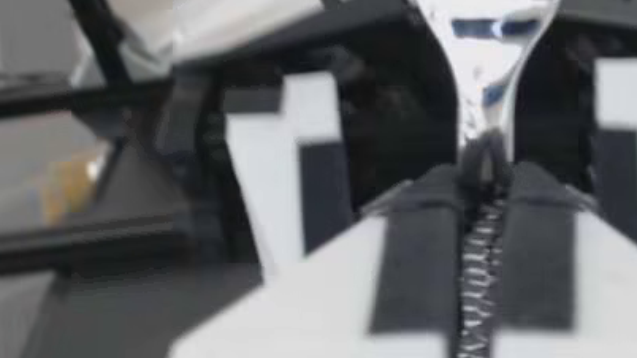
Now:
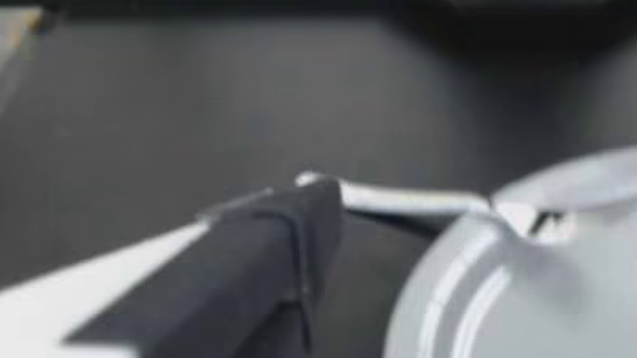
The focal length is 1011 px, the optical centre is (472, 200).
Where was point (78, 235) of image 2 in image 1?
out of view
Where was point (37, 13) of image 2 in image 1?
[52, 277]
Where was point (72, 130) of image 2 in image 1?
out of view
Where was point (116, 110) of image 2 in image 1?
out of view
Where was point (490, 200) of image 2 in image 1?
out of view
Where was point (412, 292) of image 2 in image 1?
out of view
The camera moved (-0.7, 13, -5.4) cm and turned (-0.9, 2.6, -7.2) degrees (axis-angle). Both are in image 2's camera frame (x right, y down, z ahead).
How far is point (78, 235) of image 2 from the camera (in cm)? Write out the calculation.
In image 1: out of view, so can't triangulate
Estimated depth ≈ 50.7 cm
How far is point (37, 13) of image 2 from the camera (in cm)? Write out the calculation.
In image 1: (52, 277)
Lens distortion: small
Without the rotation = (52, 277) rotated by (0.9, -2.6, 7.2) degrees = (-8, 205)
Shift in y = 205 − 13 = 192 px
Pixels from centre = 205 − 200 = 5 px
Depth = (focal length × move down − pixels from centre × move ahead) ÷ shift = (1011 × 13 − 5 × (-5.4)) ÷ 192 = (13143 − (-27)) ÷ 192 = 13170 ÷ 192 = 68.6 cm
